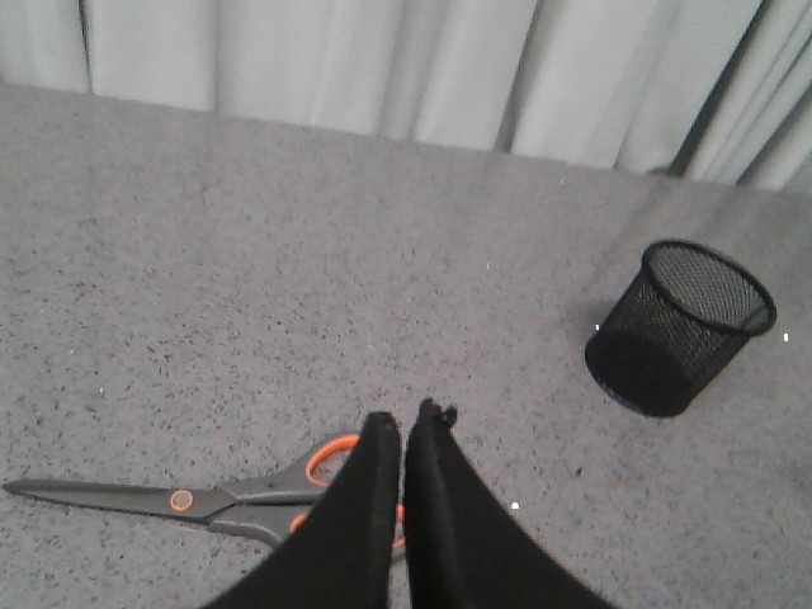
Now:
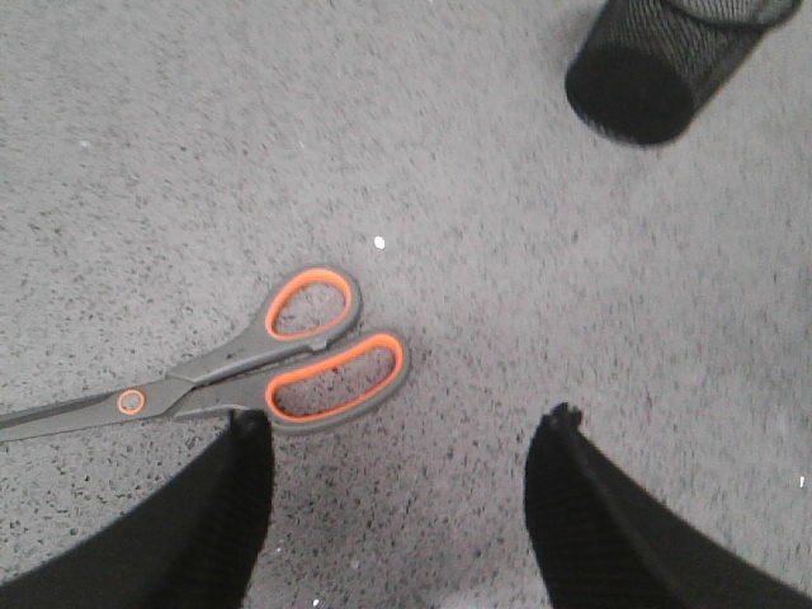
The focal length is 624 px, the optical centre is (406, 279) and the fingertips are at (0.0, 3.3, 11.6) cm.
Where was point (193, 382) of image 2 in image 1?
[235, 499]
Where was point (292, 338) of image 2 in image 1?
[324, 485]
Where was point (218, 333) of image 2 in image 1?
[264, 468]
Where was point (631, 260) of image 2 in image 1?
[625, 505]
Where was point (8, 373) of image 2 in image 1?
[91, 452]
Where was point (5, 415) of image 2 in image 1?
[78, 482]
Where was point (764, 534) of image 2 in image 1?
out of view
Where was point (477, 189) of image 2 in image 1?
[501, 411]
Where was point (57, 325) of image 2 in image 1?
[142, 426]
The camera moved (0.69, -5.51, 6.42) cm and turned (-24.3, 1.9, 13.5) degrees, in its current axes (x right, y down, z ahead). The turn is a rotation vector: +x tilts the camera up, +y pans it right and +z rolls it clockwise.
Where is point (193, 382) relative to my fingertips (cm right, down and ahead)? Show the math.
In image 1: (235, 499)
Lens distortion: small
Corrected for the turn = (235, 499) rotated by (24.3, -1.9, -13.5) degrees = (247, 263)
Shift in y = 263 - 382 = -119 px
Pixels from centre = 263 - 279 = -16 px
Depth = (focal length · move down - pixels from centre · move ahead) / shift = (624 · (-5.51) - (-16) · 6.42) / (-119) = (-3438.24 - (-102.72)) / (-119) = -3335.52 / (-119) = 28.0 cm
Right of the camera = (x - centre x) · depth / focal length = (193 - 406) · 28.0 / 624 = -9.6 cm
Down from the camera = (y - centre y) · depth / focal length = (382 - 279) · 28.0 / 624 = 4.6 cm
From the fingertips = (right, down, depth) - fingertips = (-9.6, 4.6, 28.0) - (0.0, 3.3, 11.6) = (-9.6, 1.3, 16.4) cm
Would closing now pinch that exact spot? no
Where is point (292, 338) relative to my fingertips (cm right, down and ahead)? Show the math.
In image 1: (324, 485)
Lens distortion: small
Corrected for the turn = (324, 485) rotated by (24.3, -1.9, -13.5) degrees = (325, 231)
Shift in y = 231 - 338 = -107 px
Pixels from centre = 231 - 279 = -48 px
Depth = (focal length · move down - pixels from centre · move ahead) / shift = (624 · (-5.51) - (-48) · 6.42) / (-107) = (-3438.24 - (-308.16)) / (-107) = -3130.08 / (-107) = 29.3 cm
Right of the camera = (x - centre x) · depth / focal length = (292 - 406) · 29.3 / 624 = -5.4 cm
Down from the camera = (y - centre y) · depth / focal length = (338 - 279) · 29.3 / 624 = 2.8 cm
From the fingertips = (right, down, depth) - fingertips = (-5.4, 2.8, 29.3) - (0.0, 3.3, 11.6) = (-5.4, -0.5, 17.7) cm
Would closing now pinch that exact spot? no
